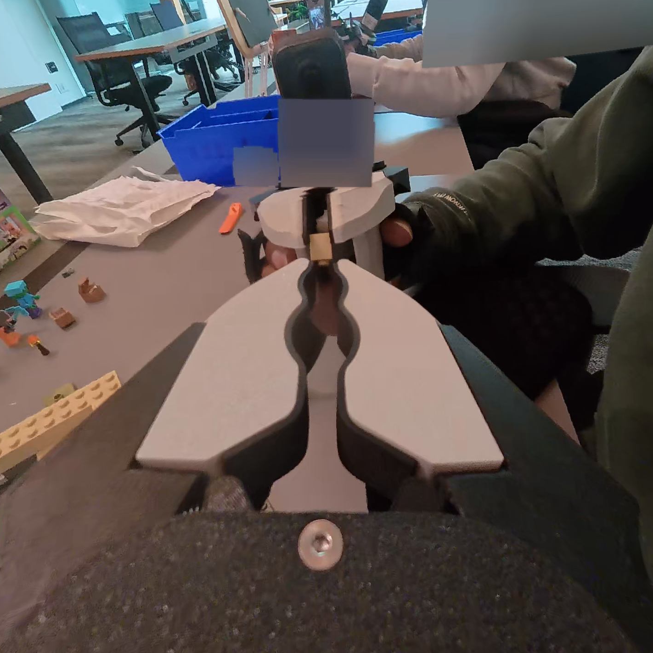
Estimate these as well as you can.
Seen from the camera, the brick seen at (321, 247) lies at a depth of 5.3 in.
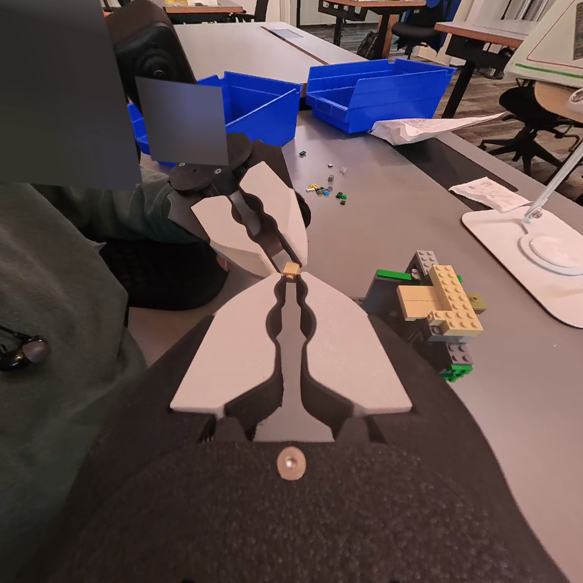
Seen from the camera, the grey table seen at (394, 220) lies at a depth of 16.1 in.
